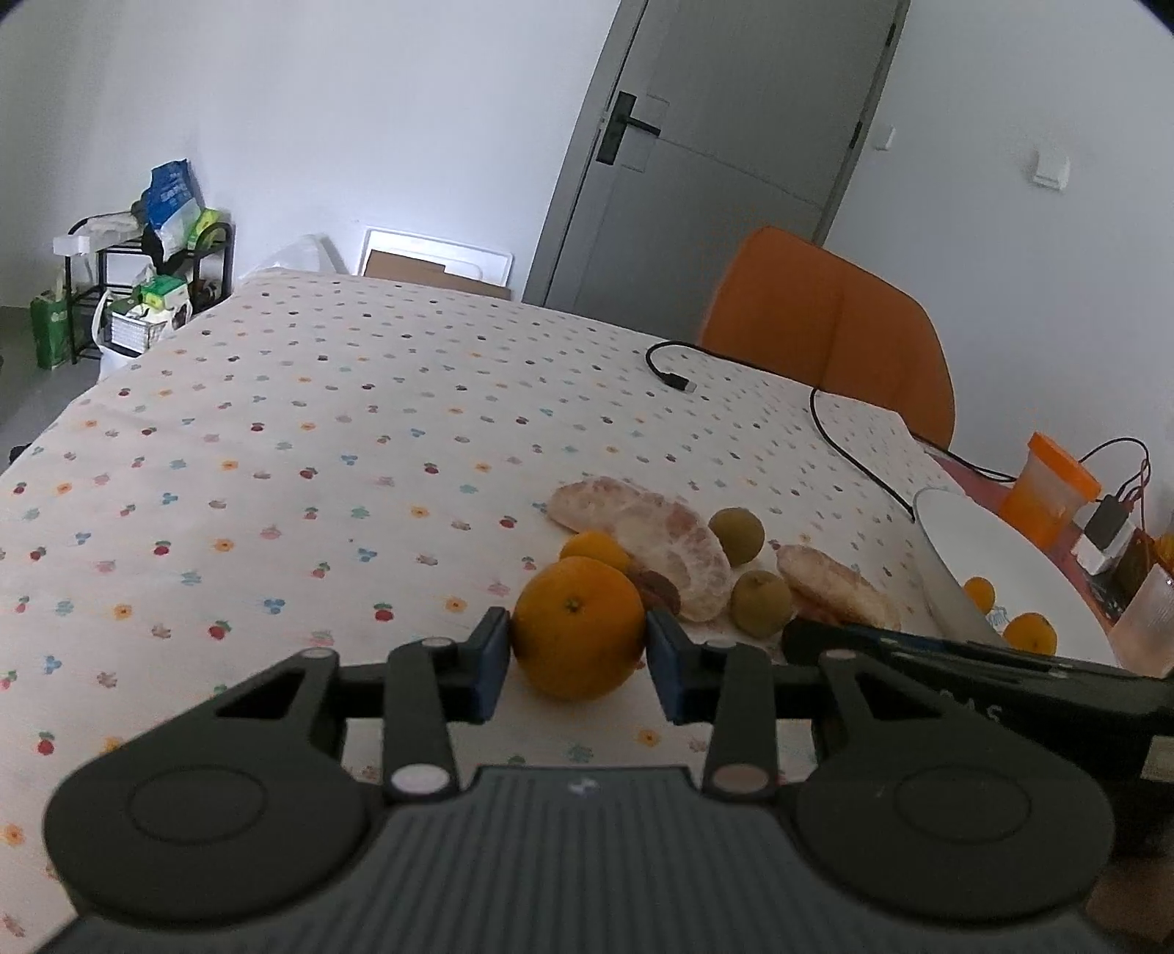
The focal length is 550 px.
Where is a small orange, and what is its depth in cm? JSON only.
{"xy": [577, 630], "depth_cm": 13.4}
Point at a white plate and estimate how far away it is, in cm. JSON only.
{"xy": [963, 541], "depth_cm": 32.6}
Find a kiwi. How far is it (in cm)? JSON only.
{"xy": [760, 604], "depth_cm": 20.6}
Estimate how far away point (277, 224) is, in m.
1.366
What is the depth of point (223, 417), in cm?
22.1
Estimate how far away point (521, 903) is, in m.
0.040
